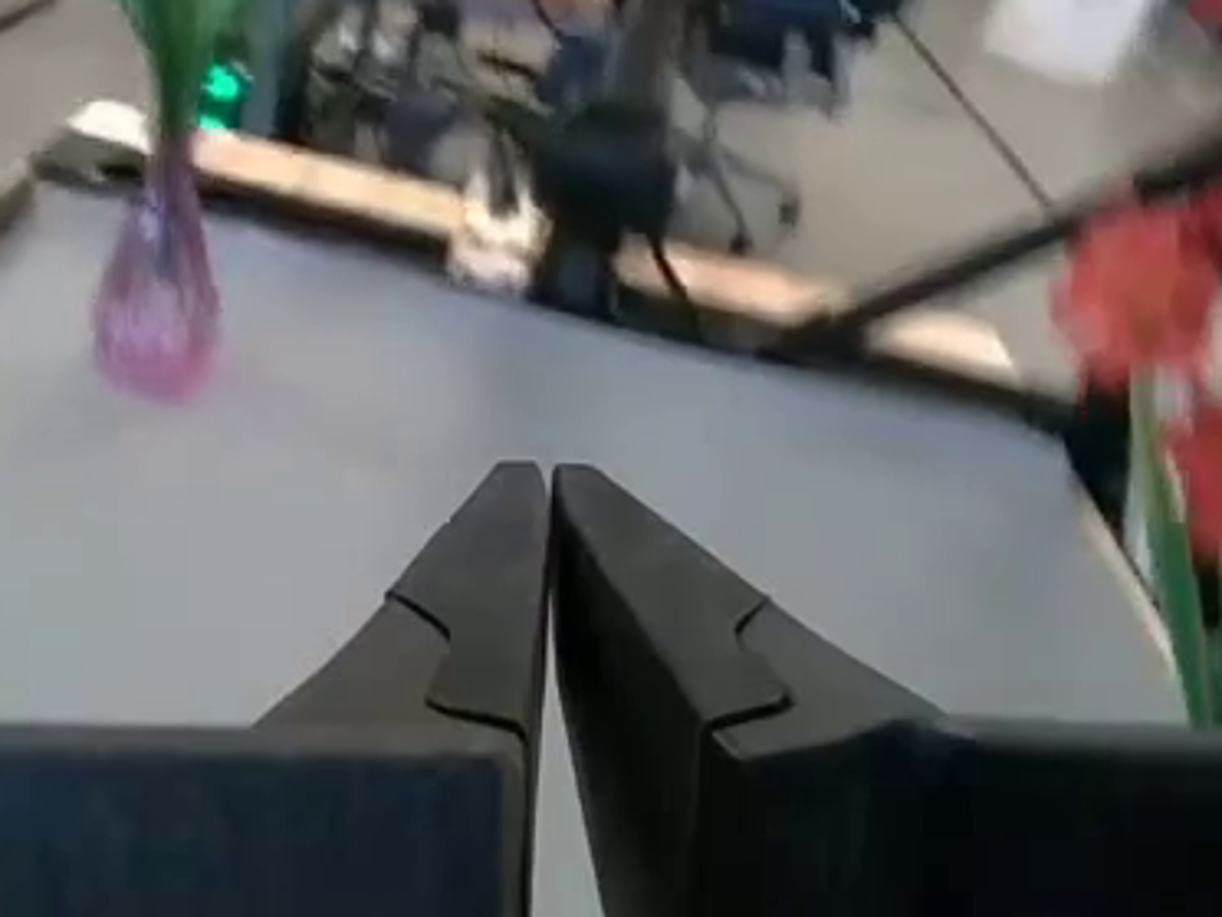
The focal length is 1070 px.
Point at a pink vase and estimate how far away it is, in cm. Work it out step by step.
Location: (156, 310)
Edges: (157, 156), (157, 396)
Size in pixels = 396 − 156 = 240 px
Real size ≈ 13.3 cm
Distance from the camera = focal length × real size / size in pixels = 1070 × 13.3 / 240 = 59.3 cm
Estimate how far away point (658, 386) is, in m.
0.678
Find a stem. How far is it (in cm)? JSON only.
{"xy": [1177, 586], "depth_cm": 26.3}
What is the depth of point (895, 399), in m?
0.724
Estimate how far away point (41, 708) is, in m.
0.407
